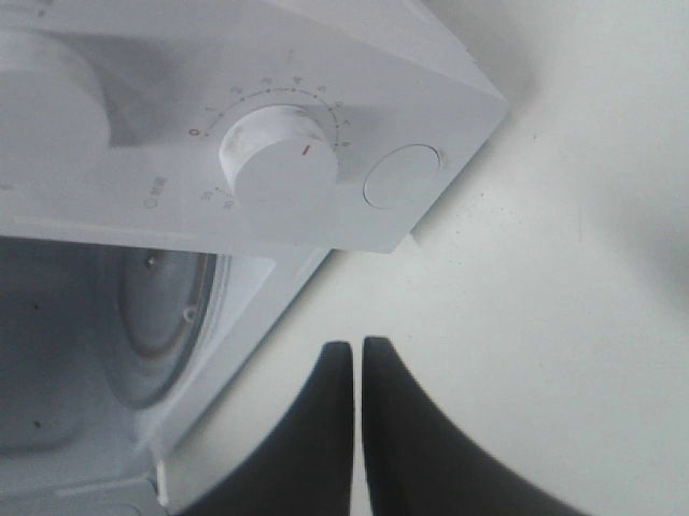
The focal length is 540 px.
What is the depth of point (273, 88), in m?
0.167
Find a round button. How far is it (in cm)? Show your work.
Location: (403, 176)
Edge pixels: (364, 198), (437, 156)
Size in pixels = √((437 - 364)² + (198 - 156)²) = 84 px
True size ≈ 3.5 cm
Depth = focal length × true size / size in pixels = 540 × 3.5 / 84 = 22.5 cm
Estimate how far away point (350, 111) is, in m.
0.185
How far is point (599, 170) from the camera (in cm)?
20.8
